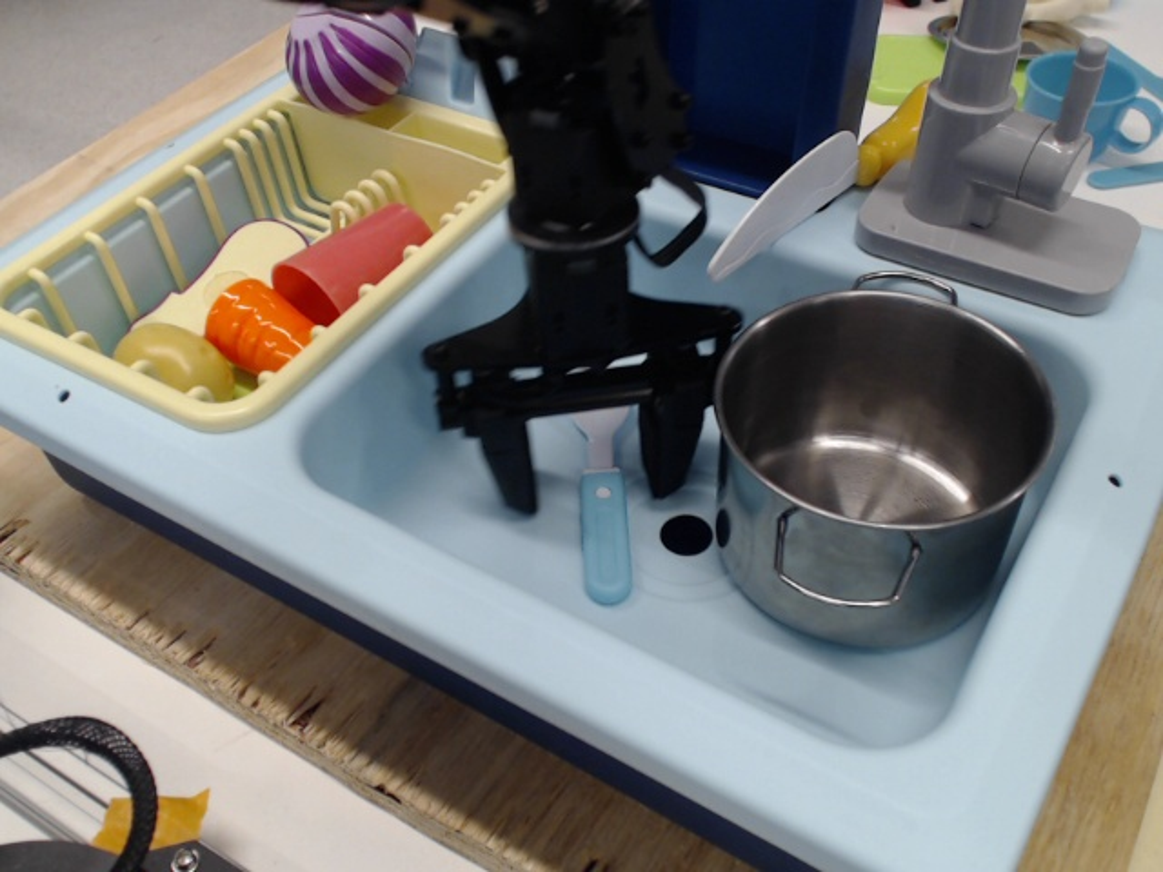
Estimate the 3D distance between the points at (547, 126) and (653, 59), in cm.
3.3
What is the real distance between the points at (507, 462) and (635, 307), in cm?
6.6
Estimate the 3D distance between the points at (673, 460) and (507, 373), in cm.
6.3
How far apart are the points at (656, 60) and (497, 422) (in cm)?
12.2
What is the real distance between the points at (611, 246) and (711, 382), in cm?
7.4
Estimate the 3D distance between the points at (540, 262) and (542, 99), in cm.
4.6
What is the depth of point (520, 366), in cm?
34.6
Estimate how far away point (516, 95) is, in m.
0.31
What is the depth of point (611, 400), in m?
0.37
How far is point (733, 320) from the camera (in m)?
0.35
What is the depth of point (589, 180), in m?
0.30
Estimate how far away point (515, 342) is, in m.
0.35
